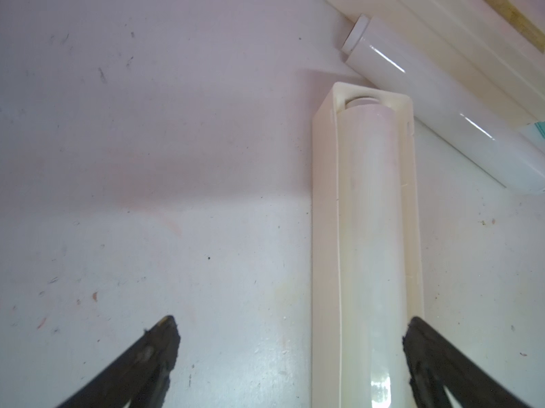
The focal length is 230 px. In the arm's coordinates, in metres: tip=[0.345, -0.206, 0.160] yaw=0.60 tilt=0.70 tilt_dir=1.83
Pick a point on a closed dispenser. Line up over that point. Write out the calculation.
Closed dispenser: pixel (484, 53)
Going straight down, the gripper lands at: (249, 279)
Error right in the picture ≈ 0.267 m
Error up in the picture ≈ 0.246 m
Picture right, in the arm's axes = (cos(yaw), sin(yaw)) = (cos(0.60), sin(0.60)) = (0.825, 0.565)
Picture up, in the arm's axes = (-sin(yaw), cos(yaw)) = (-0.565, 0.825)
Move = error right × picture right + error up × picture up = 0.267 × (0.825, 0.565) + 0.246 × (-0.565, 0.825) = (0.081, 0.354) m
Target = tip + move = (0.345, -0.206) + (0.081, 0.354) = (0.426, 0.148) m
Length of the move = √(0.081² + 0.354²) = 0.363 m
Lined up to begin with (within 0.02 m)? 0.363 ≥ 0.02, so no
